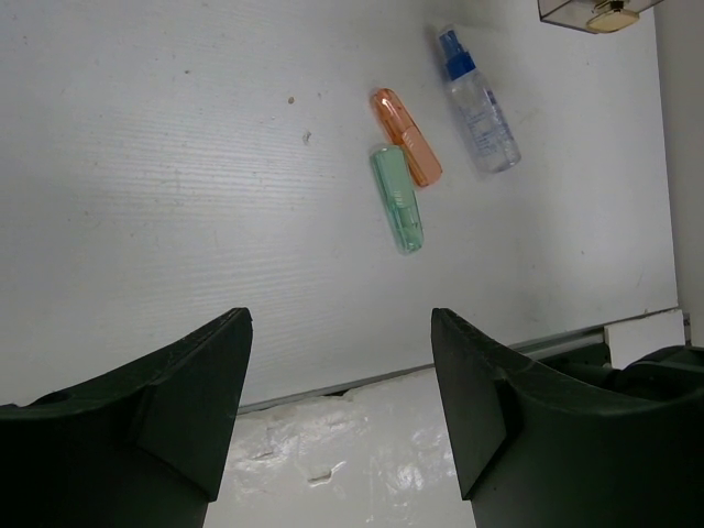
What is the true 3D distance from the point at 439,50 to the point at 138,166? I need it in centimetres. 27.7 cm
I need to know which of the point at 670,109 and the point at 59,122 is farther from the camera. The point at 670,109
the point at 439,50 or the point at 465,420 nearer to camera The point at 465,420
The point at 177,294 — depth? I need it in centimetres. 26.1 cm
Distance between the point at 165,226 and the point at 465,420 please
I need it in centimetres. 21.9 cm
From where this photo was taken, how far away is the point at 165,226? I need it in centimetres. 25.9 cm
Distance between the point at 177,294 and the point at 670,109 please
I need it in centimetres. 68.7 cm
